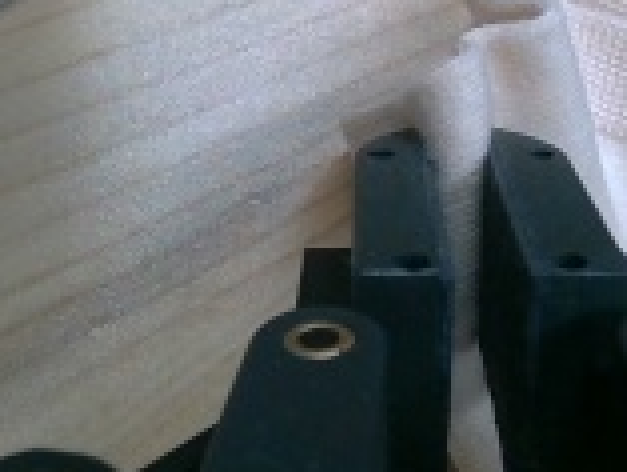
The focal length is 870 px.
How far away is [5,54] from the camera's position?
0.400 ft

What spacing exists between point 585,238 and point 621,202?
0.05 meters

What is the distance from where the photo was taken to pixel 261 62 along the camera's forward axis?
133 millimetres

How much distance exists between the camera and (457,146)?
92 millimetres

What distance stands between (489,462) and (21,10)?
88mm

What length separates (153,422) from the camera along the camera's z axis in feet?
0.36

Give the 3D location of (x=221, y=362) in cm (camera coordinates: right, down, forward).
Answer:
(-1.2, 1.6, 11.6)

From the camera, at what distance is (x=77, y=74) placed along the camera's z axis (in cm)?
12.4

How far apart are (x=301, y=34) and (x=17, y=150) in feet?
0.15

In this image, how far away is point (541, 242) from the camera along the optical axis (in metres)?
0.08

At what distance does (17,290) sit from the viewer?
0.11m

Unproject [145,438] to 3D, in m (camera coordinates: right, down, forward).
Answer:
(-0.020, 0.024, 0.110)

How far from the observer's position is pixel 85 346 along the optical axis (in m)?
0.11

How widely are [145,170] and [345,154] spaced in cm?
3.0

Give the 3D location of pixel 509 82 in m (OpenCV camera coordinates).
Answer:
(0.023, -0.018, 0.098)

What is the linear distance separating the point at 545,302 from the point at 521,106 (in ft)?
0.11

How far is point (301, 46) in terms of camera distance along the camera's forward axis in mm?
137
